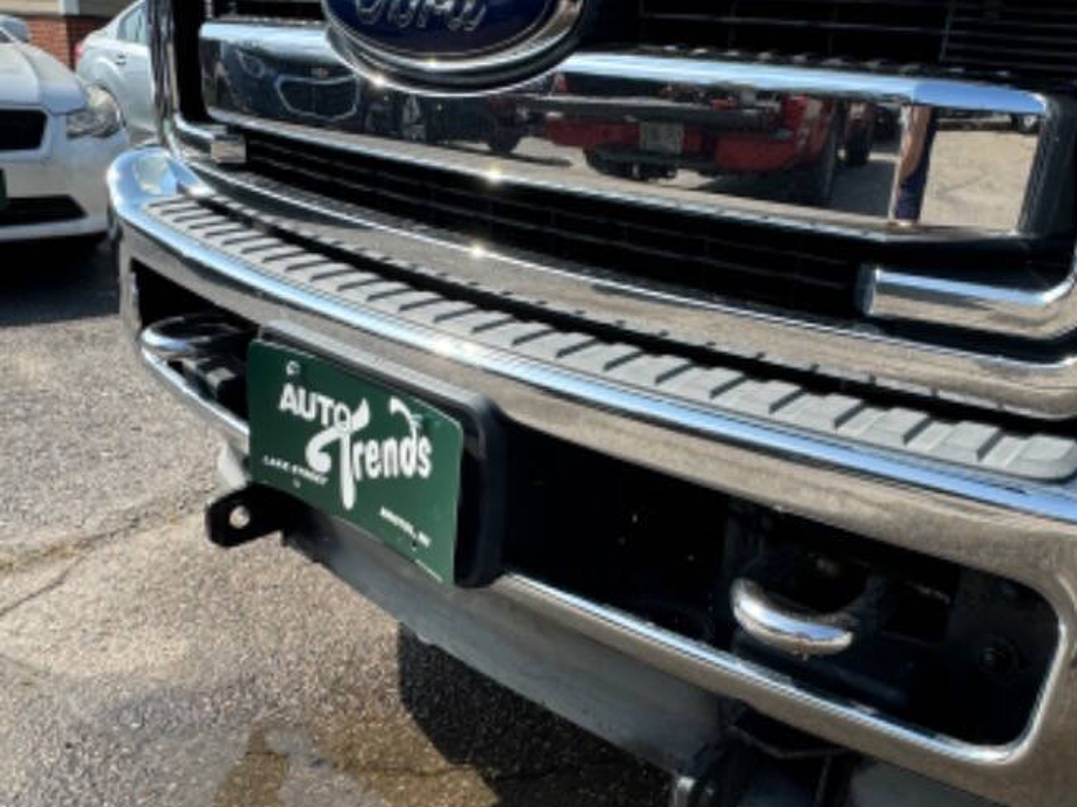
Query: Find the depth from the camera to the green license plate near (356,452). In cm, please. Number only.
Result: 138.3
